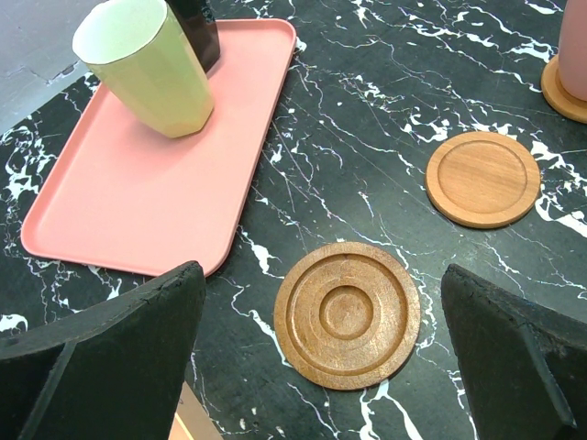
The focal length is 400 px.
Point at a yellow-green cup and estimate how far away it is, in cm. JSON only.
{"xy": [131, 46], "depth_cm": 30.5}
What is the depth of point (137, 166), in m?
0.40
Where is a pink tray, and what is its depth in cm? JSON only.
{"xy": [139, 202], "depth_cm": 38.0}
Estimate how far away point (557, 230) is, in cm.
29.9
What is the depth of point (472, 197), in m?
0.32
